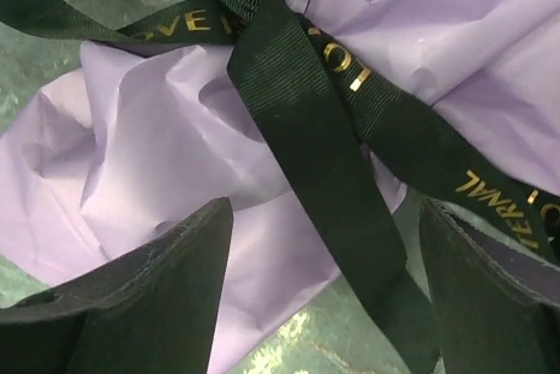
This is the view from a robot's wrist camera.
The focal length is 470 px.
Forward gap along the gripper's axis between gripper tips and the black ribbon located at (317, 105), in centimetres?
Roughly 1.8 centimetres ahead of the tips.
